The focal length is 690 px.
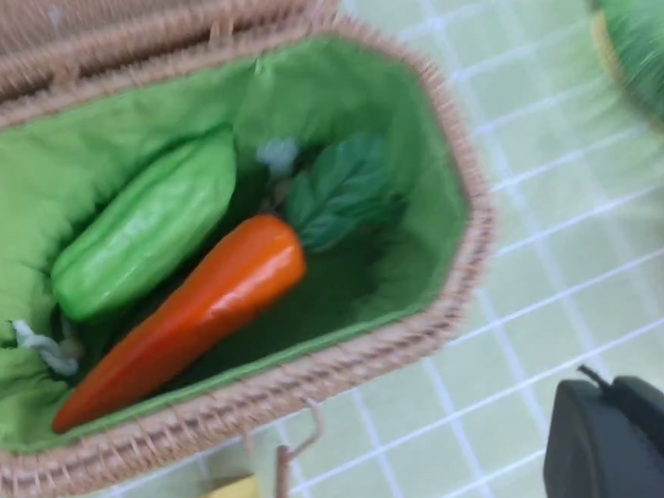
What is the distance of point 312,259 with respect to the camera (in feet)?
1.352

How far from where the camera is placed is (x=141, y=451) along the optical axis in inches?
10.56

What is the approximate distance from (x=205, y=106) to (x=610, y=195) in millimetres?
270

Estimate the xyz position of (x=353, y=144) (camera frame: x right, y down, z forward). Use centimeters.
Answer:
(1.1, -5.4, 35.4)

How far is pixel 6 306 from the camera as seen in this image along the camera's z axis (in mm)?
345

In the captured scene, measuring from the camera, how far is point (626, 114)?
1.509 ft

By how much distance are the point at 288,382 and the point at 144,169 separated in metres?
0.154

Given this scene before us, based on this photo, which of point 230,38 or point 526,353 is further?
point 526,353

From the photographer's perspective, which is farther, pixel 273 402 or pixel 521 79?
pixel 521 79

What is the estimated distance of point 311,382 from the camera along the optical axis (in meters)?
0.280

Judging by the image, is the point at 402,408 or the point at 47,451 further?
the point at 402,408

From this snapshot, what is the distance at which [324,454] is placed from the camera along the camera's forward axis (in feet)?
1.281

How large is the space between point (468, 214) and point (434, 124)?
0.047m

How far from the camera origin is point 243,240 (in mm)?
347

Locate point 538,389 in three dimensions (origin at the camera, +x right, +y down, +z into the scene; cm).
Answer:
(12.3, 8.4, 41.2)

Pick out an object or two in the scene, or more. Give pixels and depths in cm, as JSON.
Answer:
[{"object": "carrot", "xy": [189, 316], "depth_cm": 33.2}, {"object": "light-green pod", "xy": [144, 224], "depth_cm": 35.0}]

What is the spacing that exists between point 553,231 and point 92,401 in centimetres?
29.0

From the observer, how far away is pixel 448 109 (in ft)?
1.052
